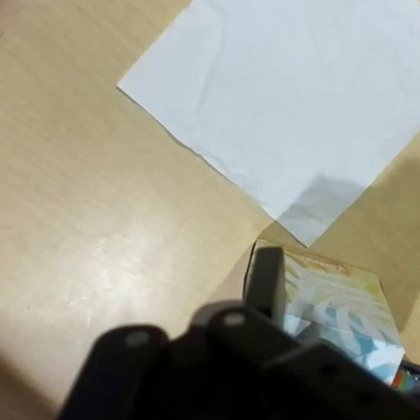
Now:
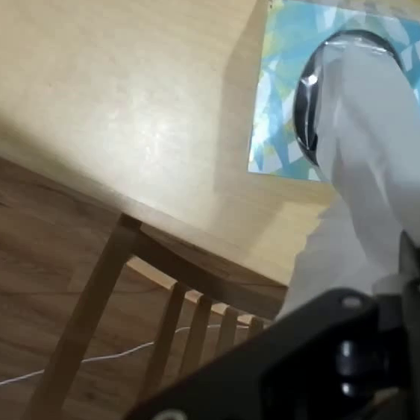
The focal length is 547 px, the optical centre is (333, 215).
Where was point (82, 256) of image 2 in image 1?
[12, 414]
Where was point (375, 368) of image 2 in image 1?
on the gripper
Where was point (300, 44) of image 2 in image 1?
hidden
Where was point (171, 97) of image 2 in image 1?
hidden
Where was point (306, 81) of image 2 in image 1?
hidden
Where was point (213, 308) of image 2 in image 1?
out of view
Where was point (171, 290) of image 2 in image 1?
out of view
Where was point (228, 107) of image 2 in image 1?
hidden
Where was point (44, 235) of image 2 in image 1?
out of view
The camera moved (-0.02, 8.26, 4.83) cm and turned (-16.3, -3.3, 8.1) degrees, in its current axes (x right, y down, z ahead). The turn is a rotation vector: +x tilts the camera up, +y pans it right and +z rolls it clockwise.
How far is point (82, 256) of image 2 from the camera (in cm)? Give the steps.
Match in image 1: (12, 414)
Lens distortion: small
With the camera's turn undone = (12, 414) rotated by (16.3, 3.3, -8.1) degrees = (90, 284)
Parallax in y = 284 - 256 = 28 px
Pixels from centre = 284 - 215 = 69 px
Depth = (focal length * move down - pixels from centre * move ahead) / parallax = (547 * 8.26 - 69 * 4.83) / 28 = (4518.22 - 333.27) / 28 = 4184.95 / 28 = 149.5 cm
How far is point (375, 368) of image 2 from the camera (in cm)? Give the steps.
Match in image 1: it moves with the camera, so can't triangulate
Estimated depth: about 12.3 cm
